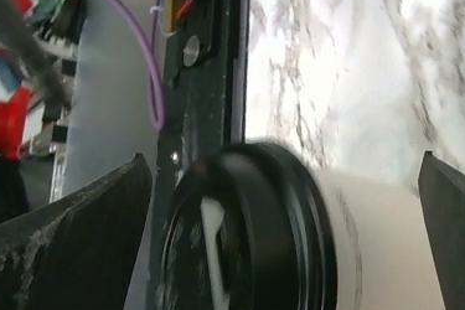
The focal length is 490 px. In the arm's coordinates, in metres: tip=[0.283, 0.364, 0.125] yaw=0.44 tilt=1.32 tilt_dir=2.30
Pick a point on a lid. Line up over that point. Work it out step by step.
Lid: pixel (248, 284)
Spot straight below the gripper: (283, 172)
Error right in the image ≈ -0.001 m
Error up in the image ≈ -0.032 m
Image right, in the arm's axes = (cos(yaw), sin(yaw)) = (cos(0.44), sin(0.44)) = (0.905, 0.426)
Image up, in the arm's axes = (-sin(yaw), cos(yaw)) = (-0.426, 0.905)
Move = error right * image right + error up * image up = -0.001 * (0.905, 0.426) + (-0.032) * (-0.426, 0.905) = (0.013, -0.029) m
Goal = tip + move = (0.283, 0.364) + (0.013, -0.029) = (0.296, 0.335) m
Length of the move = sqrt(0.013^2 + (-0.029)^2) = 0.032 m
Lined up already (within 0.02 m)? 0.032 >= 0.02, so no
